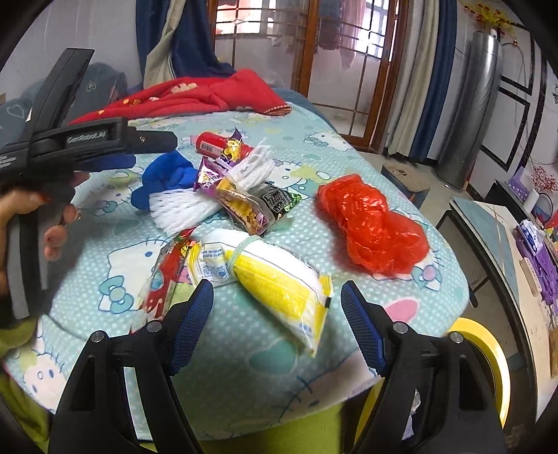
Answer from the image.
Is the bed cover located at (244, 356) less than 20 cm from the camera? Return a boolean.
true
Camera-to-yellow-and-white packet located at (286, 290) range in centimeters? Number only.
11.5
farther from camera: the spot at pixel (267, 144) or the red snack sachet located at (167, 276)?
spot at pixel (267, 144)
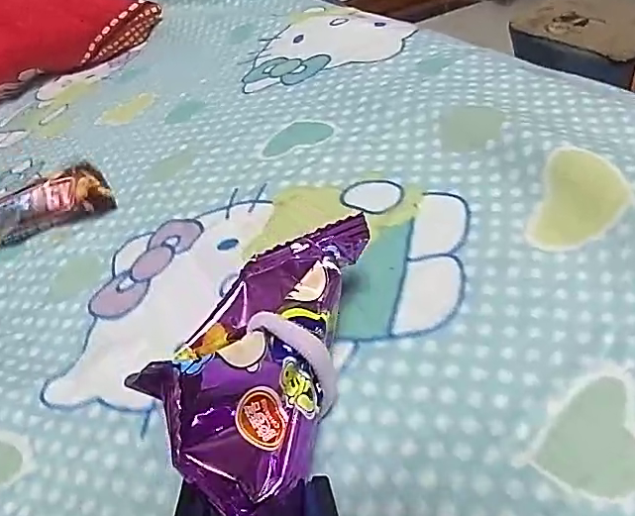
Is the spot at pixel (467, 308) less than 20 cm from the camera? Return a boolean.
true
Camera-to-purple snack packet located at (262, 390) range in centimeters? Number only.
12.0
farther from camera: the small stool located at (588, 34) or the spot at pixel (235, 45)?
small stool located at (588, 34)
